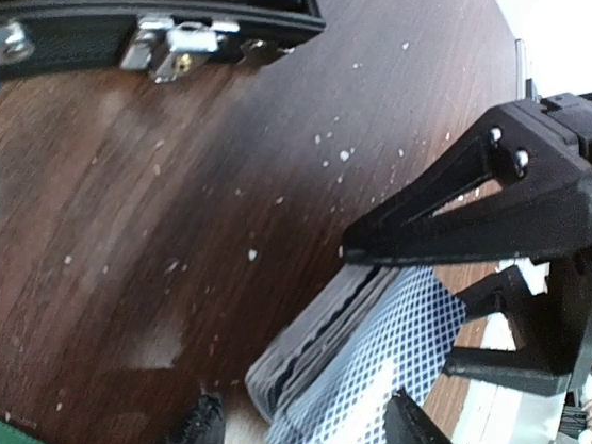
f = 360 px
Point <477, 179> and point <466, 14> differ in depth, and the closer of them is point <477, 179>.
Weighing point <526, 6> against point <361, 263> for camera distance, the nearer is point <361, 263>.
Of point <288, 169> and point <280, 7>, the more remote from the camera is point <288, 169>.
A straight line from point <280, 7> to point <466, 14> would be 306 mm long.
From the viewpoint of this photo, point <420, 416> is 74 mm away.
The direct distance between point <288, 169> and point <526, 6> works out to 545 mm.
